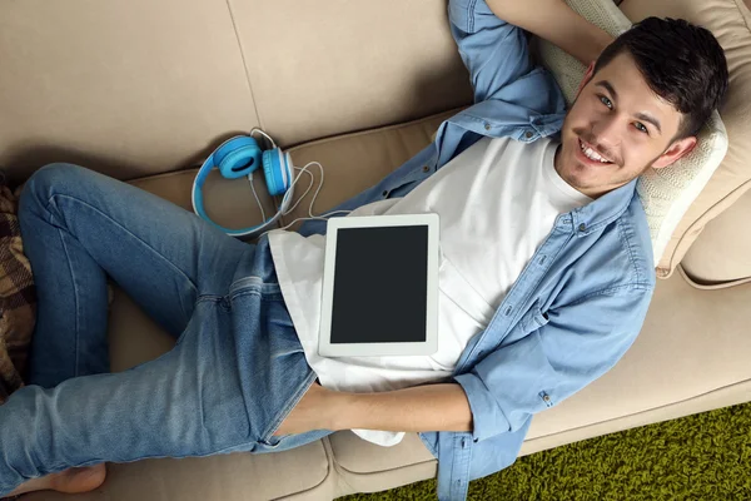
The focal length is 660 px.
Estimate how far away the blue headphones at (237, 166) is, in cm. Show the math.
Opposite edges: (271, 137), (199, 216)
True size ≈ 23.9 cm
Size in the image = √((271 - 199)² + (216 - 137)²) = 107 px
Distance from the camera = focal length × true size / size in the image = 660 × 23.9 / 107 = 147.4 cm
